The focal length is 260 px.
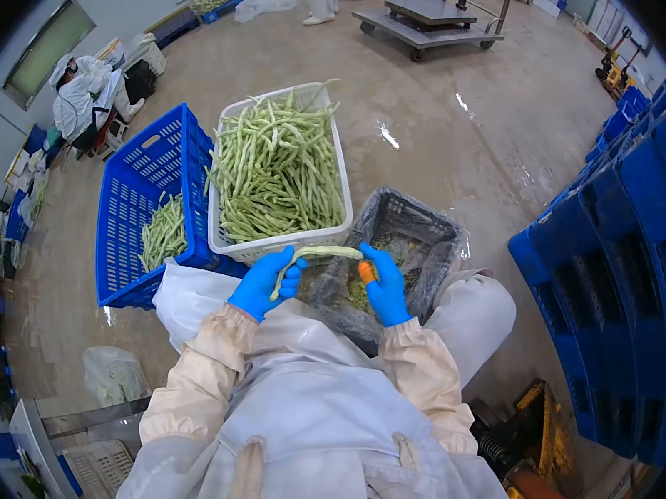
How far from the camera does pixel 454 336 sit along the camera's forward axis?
382mm

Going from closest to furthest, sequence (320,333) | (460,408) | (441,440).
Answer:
(441,440) < (460,408) < (320,333)

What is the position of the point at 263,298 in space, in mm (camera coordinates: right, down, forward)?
(-106, 74, 376)

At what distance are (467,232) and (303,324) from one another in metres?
0.649

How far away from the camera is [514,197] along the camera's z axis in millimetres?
775

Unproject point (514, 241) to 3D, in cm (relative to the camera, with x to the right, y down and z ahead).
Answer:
(61.9, -3.9, 71.4)

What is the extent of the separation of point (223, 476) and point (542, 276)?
91.1 cm

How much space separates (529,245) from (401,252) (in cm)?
43.9

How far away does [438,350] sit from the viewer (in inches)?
14.67

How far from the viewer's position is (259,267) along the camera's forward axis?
38.6 centimetres

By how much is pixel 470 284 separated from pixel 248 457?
444 mm

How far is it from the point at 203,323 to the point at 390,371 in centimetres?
31.3

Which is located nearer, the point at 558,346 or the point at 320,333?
the point at 320,333

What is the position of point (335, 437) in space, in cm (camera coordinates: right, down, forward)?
(0.3, 16.9, 18.5)

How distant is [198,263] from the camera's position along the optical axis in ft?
1.934

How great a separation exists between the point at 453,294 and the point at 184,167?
73.5cm

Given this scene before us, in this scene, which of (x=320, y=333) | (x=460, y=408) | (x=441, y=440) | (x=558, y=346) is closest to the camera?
(x=441, y=440)

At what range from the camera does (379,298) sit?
0.402 m

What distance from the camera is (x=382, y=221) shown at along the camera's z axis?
0.818 meters

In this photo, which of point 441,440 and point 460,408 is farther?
point 460,408

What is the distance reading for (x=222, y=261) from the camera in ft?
2.274

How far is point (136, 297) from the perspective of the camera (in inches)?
23.90
